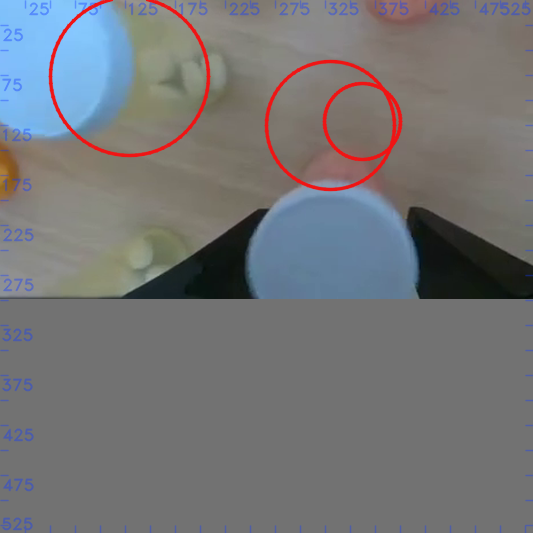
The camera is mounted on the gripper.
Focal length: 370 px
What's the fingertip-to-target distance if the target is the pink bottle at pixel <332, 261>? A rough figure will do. 4 centimetres
